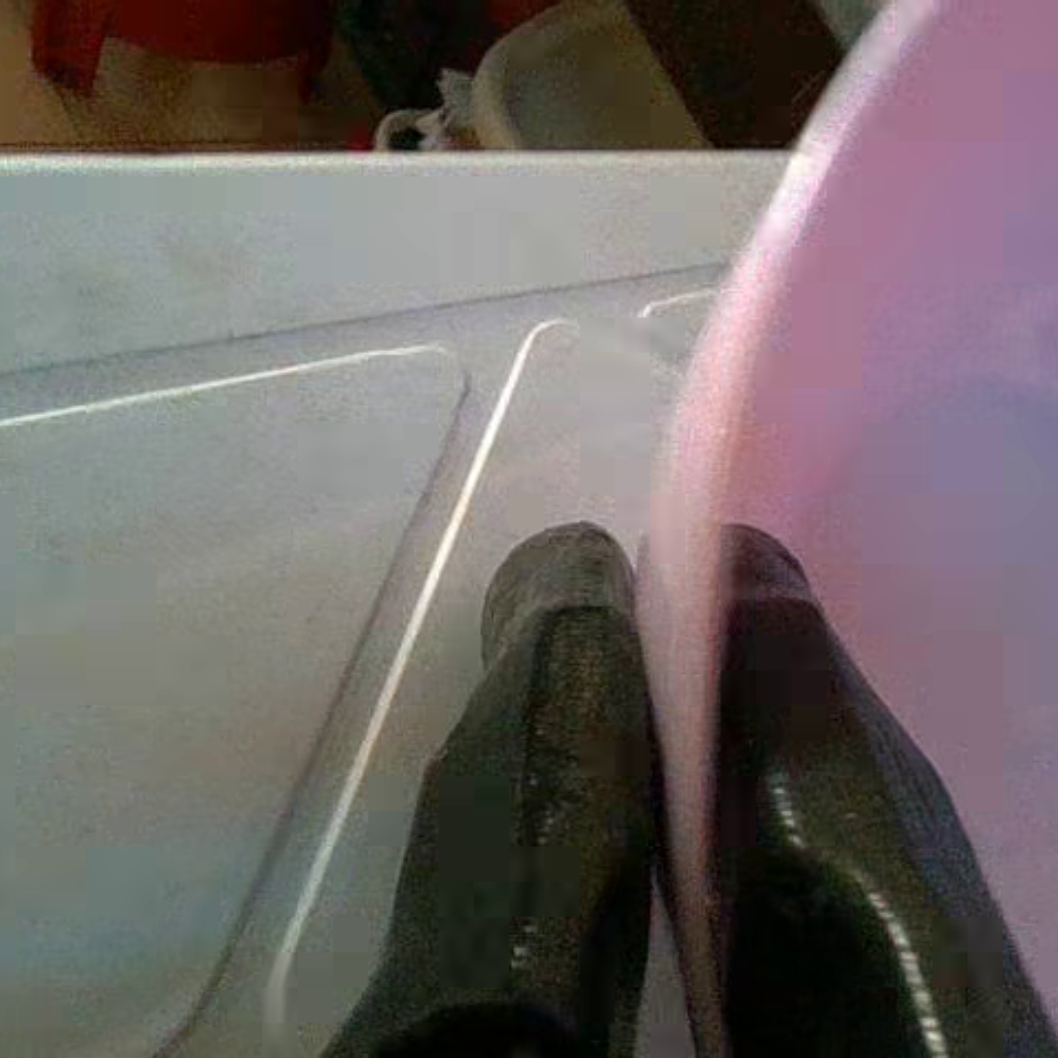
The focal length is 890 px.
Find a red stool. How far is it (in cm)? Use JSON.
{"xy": [243, 34], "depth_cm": 87.2}
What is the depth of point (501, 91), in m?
0.85
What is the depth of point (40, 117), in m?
0.86
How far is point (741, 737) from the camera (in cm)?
6.2
